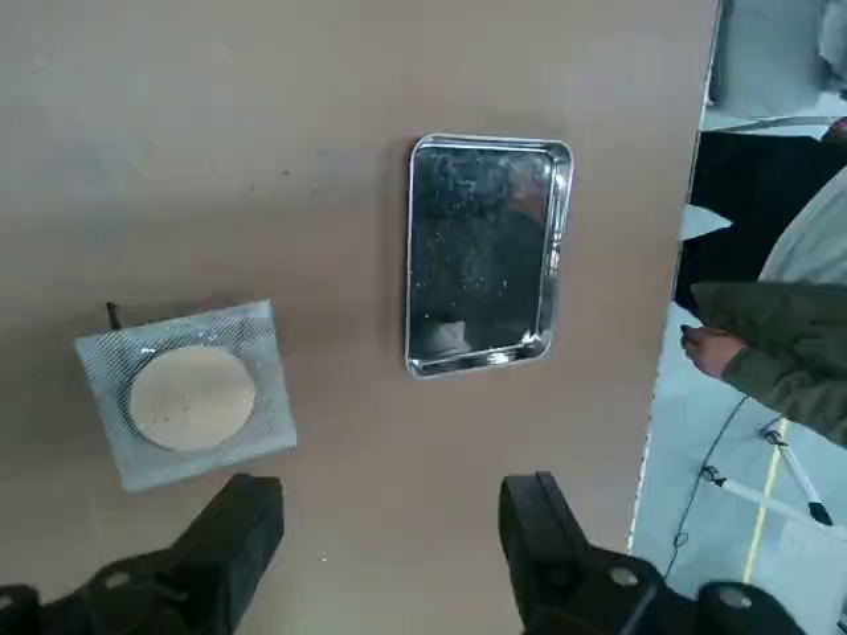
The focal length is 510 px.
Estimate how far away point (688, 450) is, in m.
2.26
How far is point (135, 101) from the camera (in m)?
0.40
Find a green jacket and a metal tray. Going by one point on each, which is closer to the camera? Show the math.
Green jacket: at (792, 323), depth ≈ 75.2 cm
Metal tray: at (486, 195), depth ≈ 56.7 cm
Comparison: 56.7 < 75.2
Answer: metal tray
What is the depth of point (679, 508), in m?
2.37
